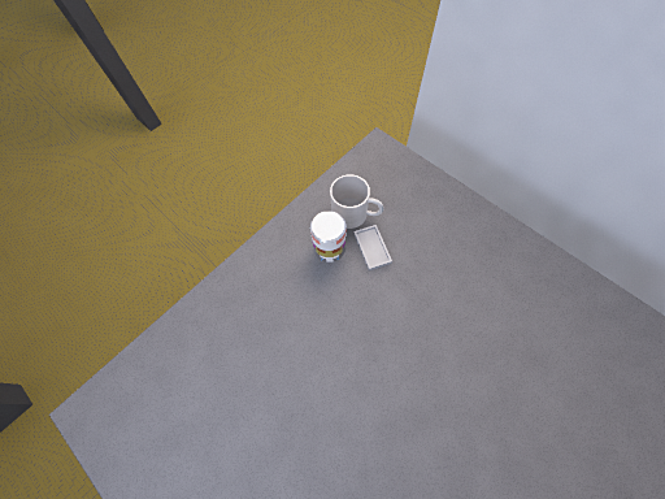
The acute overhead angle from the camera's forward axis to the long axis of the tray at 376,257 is 15 degrees.
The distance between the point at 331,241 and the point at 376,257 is 14 centimeters.
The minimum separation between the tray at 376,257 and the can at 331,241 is 3 centimeters.
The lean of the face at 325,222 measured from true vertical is 90 degrees.
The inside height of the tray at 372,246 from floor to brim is 1 centimeter.
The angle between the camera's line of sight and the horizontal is 65 degrees.
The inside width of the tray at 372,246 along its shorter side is 5 centimeters.
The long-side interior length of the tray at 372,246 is 9 centimeters.
